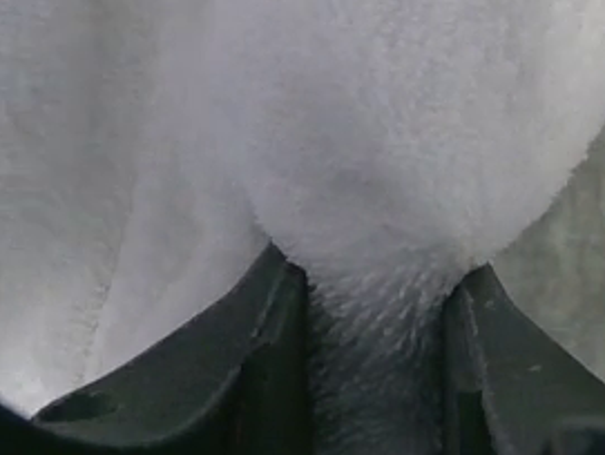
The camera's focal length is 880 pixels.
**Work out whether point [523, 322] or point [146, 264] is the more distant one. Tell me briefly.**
Point [146, 264], by depth.

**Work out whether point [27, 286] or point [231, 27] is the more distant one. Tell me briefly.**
Point [27, 286], by depth.

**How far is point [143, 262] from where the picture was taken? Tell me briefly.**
Close to 15.0 cm.

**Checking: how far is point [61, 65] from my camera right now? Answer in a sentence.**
Its depth is about 13.5 cm.

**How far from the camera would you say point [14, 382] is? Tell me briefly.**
Somewhere near 15.5 cm.

